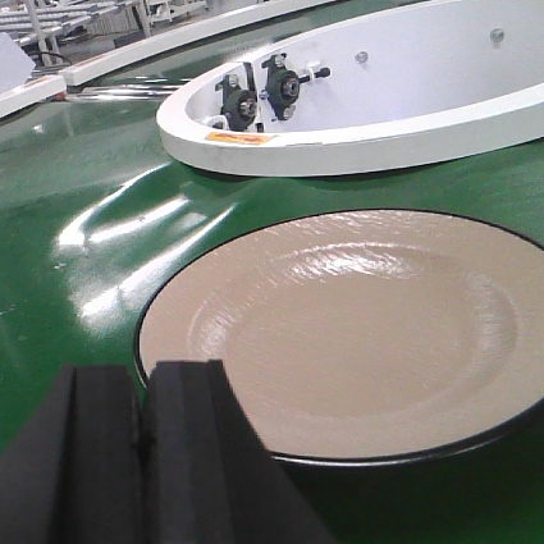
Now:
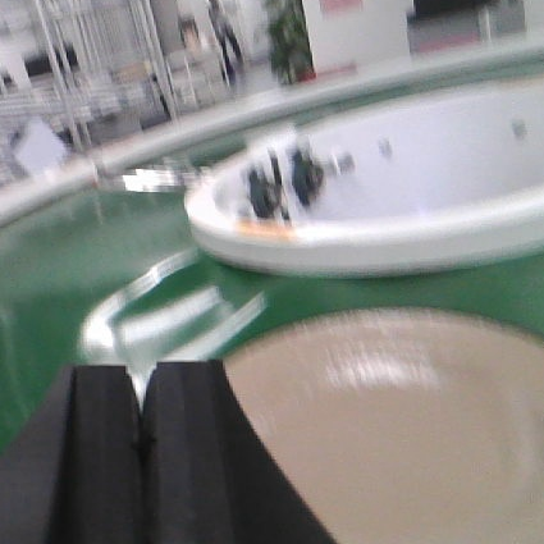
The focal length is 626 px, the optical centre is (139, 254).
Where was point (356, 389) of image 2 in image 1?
[323, 282]
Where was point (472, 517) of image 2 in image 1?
[431, 394]
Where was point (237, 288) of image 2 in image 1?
[207, 194]
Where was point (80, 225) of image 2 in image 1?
[49, 139]
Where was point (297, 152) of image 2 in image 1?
[272, 60]
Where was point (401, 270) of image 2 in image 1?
[371, 172]
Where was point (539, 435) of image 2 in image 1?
[500, 317]
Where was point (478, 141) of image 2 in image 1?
[454, 47]
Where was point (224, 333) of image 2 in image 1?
[194, 237]
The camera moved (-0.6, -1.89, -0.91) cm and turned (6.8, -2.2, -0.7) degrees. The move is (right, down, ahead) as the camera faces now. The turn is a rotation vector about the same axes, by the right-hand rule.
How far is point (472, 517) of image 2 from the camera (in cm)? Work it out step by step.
Match in image 1: (431, 394)
Lens distortion: small
With the camera's turn undone = (431, 394) rotated by (-6.8, 2.2, 0.7) degrees = (470, 482)
Shift in y = 482 − 517 = -35 px
Pixels from centre = 482 − 254 = 228 px
Depth = (focal length × move down − pixels from centre × move ahead) / shift = (626 × (-1.89) − 228 × (-0.91)) / (-35) = (-1183.14 − (-207.48)) / (-35) = -975.66 / (-35) = 27.9 cm
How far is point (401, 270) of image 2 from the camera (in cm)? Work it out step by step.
Match in image 1: (371, 172)
Lens distortion: small
With the camera's turn undone = (371, 172) rotated by (-6.8, 2.2, 0.7) degrees = (397, 249)
Shift in y = 249 − 270 = -21 px
Pixels from centre = 249 − 254 = -5 px
Depth = (focal length × move down − pixels from centre × move ahead) / shift = (626 × (-1.89) − (-5) × (-0.91)) / (-21) = (-1183.14 − 4.55) / (-21) = -1187.69 / (-21) = 56.6 cm
